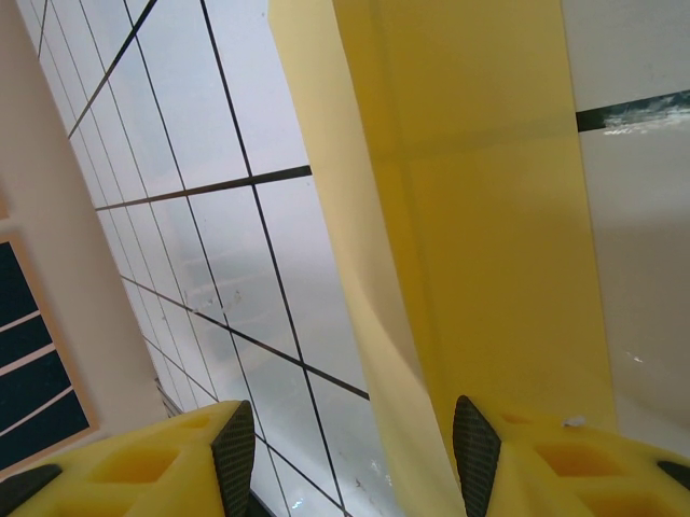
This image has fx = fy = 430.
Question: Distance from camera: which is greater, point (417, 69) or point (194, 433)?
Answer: point (417, 69)

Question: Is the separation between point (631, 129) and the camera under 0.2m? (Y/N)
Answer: Y

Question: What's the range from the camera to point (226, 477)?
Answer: 0.08m

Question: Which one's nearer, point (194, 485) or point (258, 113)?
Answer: point (194, 485)

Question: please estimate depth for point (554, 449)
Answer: 0.07m

